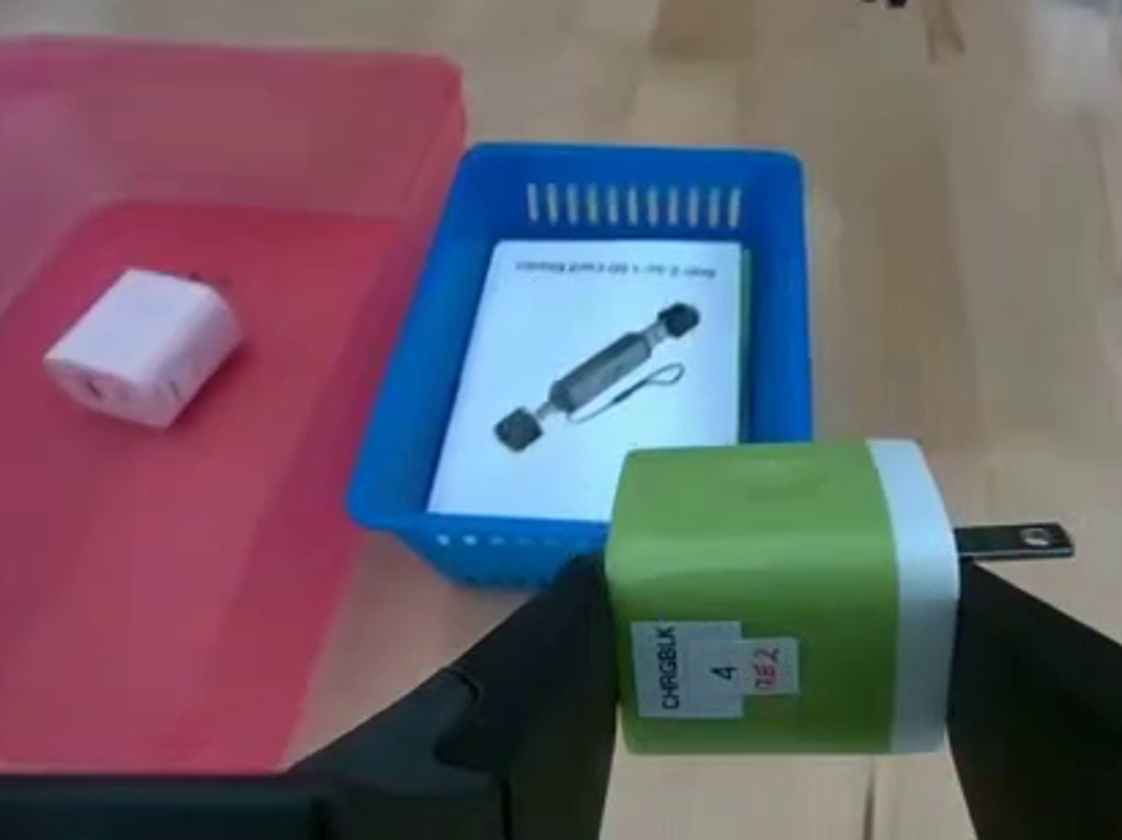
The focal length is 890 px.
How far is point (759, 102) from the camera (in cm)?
42.2
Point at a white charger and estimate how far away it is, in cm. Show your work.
Location: (132, 362)
Opposite edges: (89, 407), (207, 289)
Apparent size = sqrt((207 - 89)**2 + (407 - 289)**2) = 167 px
True size ~ 5.5 cm
Depth = focal length * true size / apparent size = 890 * 5.5 / 167 = 29.3 cm
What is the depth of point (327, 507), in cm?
28.1
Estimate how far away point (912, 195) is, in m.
0.38
